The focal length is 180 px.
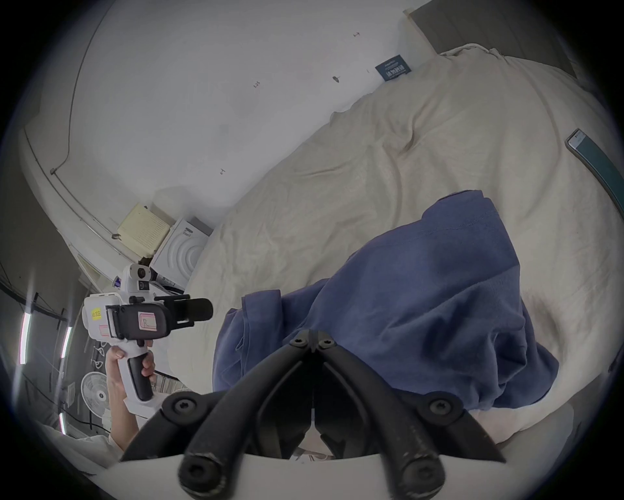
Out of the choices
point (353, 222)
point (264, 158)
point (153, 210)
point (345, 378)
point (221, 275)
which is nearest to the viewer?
point (345, 378)

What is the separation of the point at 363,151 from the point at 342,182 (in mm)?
85

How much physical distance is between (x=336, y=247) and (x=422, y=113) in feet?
1.106

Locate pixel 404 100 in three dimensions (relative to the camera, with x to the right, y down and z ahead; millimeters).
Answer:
(252, -408, 351)

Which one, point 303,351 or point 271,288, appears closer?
point 303,351

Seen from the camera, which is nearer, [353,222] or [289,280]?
[353,222]

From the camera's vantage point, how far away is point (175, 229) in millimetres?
1291

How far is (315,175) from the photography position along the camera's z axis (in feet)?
1.493

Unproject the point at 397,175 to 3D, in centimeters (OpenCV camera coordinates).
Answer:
(12.2, -10.5, 23.1)

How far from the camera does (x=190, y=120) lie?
33.72 inches

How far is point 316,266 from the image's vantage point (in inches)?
10.70

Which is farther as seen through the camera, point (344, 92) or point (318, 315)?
point (344, 92)

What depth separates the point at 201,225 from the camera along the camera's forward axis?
1.625 meters

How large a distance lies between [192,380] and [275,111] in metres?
1.290

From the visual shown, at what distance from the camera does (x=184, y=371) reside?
1.494ft

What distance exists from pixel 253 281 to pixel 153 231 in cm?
163.7

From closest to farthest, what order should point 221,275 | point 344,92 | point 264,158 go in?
point 221,275
point 344,92
point 264,158

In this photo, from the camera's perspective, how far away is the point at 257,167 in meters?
1.150

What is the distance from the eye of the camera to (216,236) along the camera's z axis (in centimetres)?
111.3

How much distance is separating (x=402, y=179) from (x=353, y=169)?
0.394 ft

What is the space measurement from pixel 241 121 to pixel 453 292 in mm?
1264

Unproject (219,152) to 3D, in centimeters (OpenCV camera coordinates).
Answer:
(-64.2, -67.7, 106.2)

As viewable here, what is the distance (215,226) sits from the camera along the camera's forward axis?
63.89 inches
